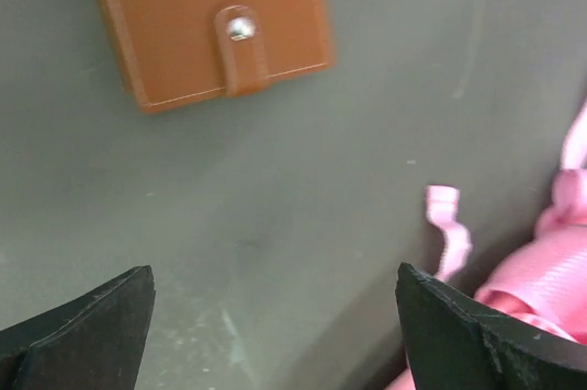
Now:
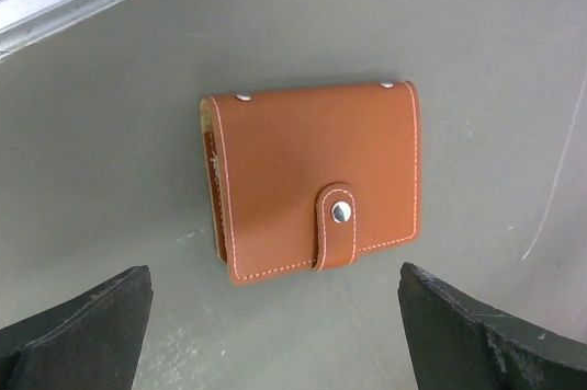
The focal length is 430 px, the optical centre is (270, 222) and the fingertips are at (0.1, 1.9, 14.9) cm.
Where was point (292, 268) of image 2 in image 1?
[203, 95]
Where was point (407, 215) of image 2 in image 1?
[315, 39]
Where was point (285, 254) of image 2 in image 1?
[192, 79]
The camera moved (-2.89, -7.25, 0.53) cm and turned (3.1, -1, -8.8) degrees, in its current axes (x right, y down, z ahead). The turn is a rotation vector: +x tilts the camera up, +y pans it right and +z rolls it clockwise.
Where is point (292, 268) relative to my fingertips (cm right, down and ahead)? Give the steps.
Same point in image 1: (203, 95)
Lens distortion: small
Corrected for the turn = (203, 95) rotated by (-3.1, 1, 8.8) degrees = (230, 112)
Parallax in y = 112 - 268 = -156 px
Pixels from centre = 112 - 222 = -110 px
Depth = (focal length * move down - pixels from centre * move ahead) / parallax = (430 * (-7.25) - (-110) * 0.53) / (-156) = (-3117.5 - (-58.3)) / (-156) = -3059.2 / (-156) = 19.6 cm
Right of the camera = (x - centre x) * depth / focal length = (292 - 270) * 19.6 / 430 = 1.0 cm
Down from the camera = (y - centre y) * depth / focal length = (268 - 222) * 19.6 / 430 = 2.1 cm
From the fingertips = (right, down, depth) - fingertips = (1.0, 2.1, 19.6) - (0.1, 1.9, 14.9) = (0.9, 0.2, 4.7) cm
If I closed now, would that point be between the fingertips? no
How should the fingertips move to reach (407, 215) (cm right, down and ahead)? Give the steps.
Same point in image 1: (315, 39)
Lens distortion: small
Corrected for the turn = (315, 39) rotated by (-3.1, 1, 8.8) degrees = (347, 75)
Parallax in y = 75 - 215 = -140 px
Pixels from centre = 75 - 222 = -147 px
Depth = (focal length * move down - pixels from centre * move ahead) / parallax = (430 * (-7.25) - (-147) * 0.53) / (-140) = (-3117.5 - (-77.91)) / (-140) = -3039.59 / (-140) = 21.7 cm
Right of the camera = (x - centre x) * depth / focal length = (407 - 270) * 21.7 / 430 = 6.9 cm
Down from the camera = (y - centre y) * depth / focal length = (215 - 222) * 21.7 / 430 = -0.4 cm
From the fingertips = (right, down, depth) - fingertips = (6.9, -0.4, 21.7) - (0.1, 1.9, 14.9) = (6.8, -2.3, 6.8) cm
If I closed now, would that point be between the fingertips? no
